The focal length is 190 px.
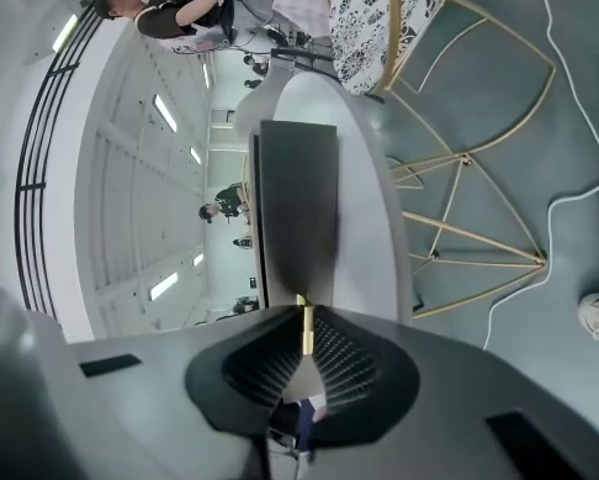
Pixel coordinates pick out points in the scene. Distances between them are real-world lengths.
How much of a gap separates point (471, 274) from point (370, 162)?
74.5 cm

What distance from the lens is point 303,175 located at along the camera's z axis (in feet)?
0.350

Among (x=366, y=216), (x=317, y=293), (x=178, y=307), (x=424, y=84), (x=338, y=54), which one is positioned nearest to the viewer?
(x=366, y=216)

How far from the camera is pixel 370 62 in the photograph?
0.877 ft

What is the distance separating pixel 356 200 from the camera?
89 mm

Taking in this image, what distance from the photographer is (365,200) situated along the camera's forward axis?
83 millimetres

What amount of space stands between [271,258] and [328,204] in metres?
0.050

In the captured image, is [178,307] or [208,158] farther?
[208,158]

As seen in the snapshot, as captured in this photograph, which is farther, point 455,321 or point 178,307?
point 178,307

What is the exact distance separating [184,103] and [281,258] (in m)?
5.880

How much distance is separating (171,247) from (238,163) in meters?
2.979

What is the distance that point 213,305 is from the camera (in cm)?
536.7

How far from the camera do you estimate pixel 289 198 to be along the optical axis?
10.9 cm

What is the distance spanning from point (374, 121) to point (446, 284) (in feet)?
3.177

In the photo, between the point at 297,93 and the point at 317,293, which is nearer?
the point at 317,293

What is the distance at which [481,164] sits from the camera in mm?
419

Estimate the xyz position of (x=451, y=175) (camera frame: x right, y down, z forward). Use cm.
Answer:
(57.0, -22.6, 54.2)

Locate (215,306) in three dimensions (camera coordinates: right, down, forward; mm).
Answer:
(-2551, 2052, 5379)

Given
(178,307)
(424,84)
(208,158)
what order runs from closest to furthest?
(424,84) < (178,307) < (208,158)

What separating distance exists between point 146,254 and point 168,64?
3.821 metres

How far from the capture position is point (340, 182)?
11.1 centimetres

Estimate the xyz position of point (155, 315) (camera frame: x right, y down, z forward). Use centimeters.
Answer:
(-261.2, 143.3, 290.9)

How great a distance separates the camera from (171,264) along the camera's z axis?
383.1 centimetres
